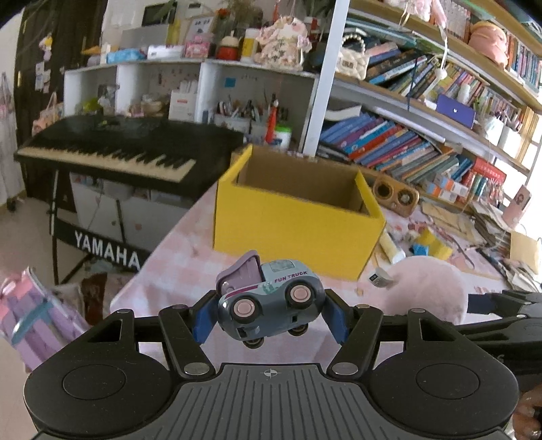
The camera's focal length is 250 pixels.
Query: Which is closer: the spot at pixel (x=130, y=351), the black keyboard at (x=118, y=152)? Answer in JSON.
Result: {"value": "spot at pixel (x=130, y=351)"}
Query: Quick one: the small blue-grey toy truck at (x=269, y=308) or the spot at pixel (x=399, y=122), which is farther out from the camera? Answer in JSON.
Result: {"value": "spot at pixel (x=399, y=122)"}
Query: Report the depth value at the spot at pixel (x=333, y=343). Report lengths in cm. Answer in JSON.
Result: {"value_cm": 30.5}
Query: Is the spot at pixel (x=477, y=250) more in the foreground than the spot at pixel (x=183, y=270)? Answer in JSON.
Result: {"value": false}
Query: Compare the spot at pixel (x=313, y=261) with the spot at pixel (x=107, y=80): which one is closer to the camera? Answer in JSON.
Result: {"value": "spot at pixel (x=313, y=261)"}
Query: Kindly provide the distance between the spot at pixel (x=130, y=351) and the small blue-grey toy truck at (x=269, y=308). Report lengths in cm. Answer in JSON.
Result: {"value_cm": 6.9}
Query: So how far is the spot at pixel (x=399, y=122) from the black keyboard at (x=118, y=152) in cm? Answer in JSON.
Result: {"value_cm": 87.3}
